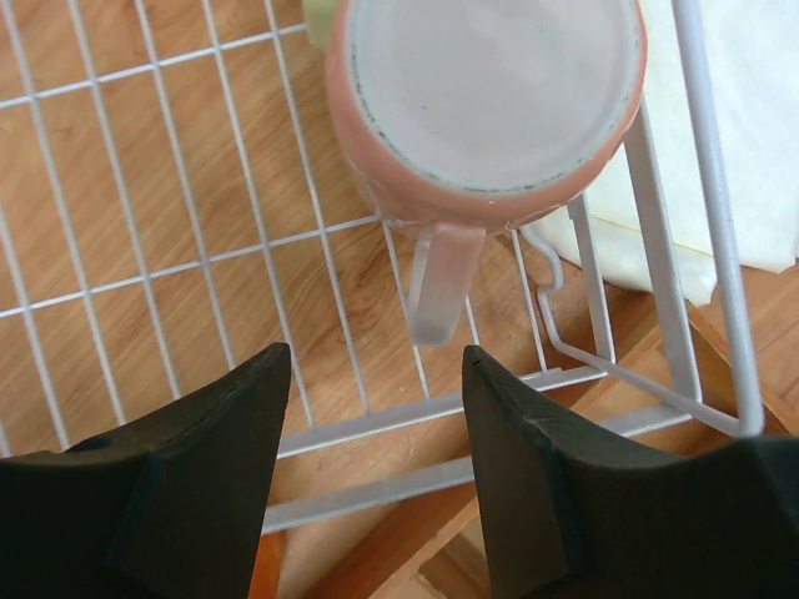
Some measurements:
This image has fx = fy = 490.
What's the range from the camera to the orange mug, in centimetres?
11.7
left/right distance from the fingertips to the orange mug
Give it in centimetres.
right: 2.7
